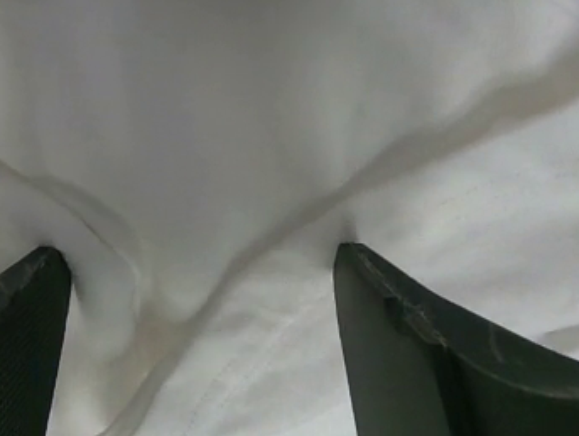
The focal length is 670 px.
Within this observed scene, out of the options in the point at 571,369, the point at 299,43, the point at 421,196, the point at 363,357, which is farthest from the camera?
the point at 421,196

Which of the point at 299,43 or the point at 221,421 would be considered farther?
the point at 221,421

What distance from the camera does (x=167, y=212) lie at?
0.155m

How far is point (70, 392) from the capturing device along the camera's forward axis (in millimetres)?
174

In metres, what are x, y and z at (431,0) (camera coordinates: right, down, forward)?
(0.031, -0.047, 0.145)

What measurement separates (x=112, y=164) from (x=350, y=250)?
0.183ft

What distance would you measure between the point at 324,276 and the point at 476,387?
0.102m

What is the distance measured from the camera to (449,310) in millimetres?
105

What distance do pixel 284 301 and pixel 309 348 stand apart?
0.79 inches

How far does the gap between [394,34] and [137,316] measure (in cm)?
9.4

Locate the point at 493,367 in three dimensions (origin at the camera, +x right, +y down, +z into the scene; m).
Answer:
(0.023, 0.017, 0.081)

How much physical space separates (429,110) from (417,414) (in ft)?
0.274

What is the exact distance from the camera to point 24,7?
0.128 meters

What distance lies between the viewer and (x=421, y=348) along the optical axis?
0.093m

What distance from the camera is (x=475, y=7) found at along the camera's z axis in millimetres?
148

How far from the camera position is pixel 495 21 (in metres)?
0.150

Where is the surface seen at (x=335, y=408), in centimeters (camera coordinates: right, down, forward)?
(1.3, 5.7, 20.6)

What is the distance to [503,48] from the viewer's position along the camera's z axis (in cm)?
15.4

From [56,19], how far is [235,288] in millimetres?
78

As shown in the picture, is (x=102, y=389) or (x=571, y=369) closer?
(x=571, y=369)

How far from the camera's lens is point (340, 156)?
160 mm

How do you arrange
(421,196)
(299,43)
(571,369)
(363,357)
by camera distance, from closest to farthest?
(571,369), (363,357), (299,43), (421,196)

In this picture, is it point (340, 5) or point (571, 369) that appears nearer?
point (571, 369)
